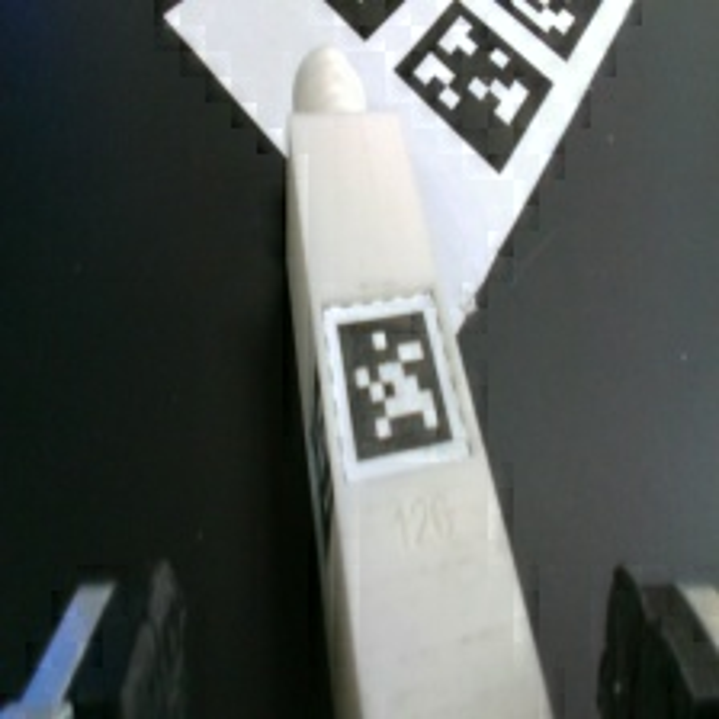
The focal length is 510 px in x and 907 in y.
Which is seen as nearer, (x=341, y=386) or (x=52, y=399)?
(x=341, y=386)

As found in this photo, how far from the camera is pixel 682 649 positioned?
70mm

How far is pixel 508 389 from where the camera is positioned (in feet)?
0.478

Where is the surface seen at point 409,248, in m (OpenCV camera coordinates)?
(0.010, -0.014, 0.117)

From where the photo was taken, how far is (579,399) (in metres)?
0.148

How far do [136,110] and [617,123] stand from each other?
0.181 meters

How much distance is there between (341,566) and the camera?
87 mm

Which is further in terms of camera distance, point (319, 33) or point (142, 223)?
point (319, 33)

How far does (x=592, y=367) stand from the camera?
153mm

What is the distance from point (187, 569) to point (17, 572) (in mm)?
35

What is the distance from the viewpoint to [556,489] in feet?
0.443

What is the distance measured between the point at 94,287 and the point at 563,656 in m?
0.132

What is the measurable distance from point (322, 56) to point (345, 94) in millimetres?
13

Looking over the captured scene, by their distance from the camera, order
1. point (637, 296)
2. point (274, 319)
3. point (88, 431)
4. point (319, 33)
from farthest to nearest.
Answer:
1. point (319, 33)
2. point (637, 296)
3. point (274, 319)
4. point (88, 431)

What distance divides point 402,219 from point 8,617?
0.098 meters

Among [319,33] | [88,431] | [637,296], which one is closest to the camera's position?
[88,431]

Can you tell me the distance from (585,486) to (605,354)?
1.21 inches

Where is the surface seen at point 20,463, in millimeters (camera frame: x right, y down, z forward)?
(-80, 14, 119)

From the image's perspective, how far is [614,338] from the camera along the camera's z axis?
6.24 inches

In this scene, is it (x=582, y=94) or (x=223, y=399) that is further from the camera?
(x=582, y=94)

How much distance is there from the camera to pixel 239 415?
0.131 metres

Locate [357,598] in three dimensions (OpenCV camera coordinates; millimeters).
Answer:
(-1, 23, 84)

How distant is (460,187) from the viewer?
17.7 cm
